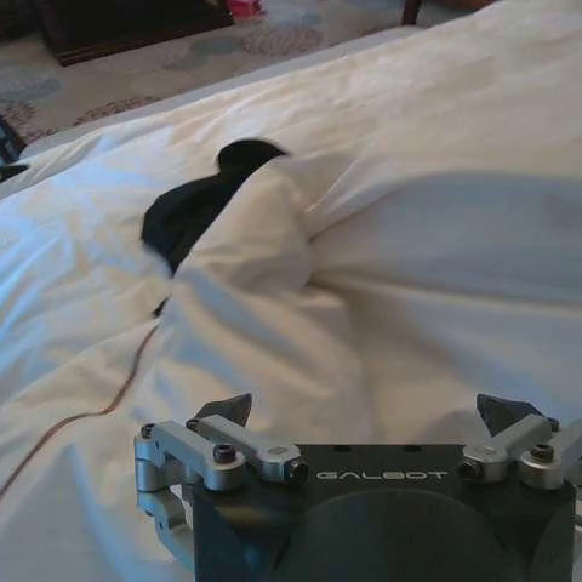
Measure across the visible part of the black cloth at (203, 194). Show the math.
Real size: about 23.0 cm
Endpoints: (152, 249), (256, 140)
Size in the image = sqrt((256 - 152)^2 + (249 - 140)^2) = 151 px
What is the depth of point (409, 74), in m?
1.035
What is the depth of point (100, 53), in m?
2.837
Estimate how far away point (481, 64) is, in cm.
105.4
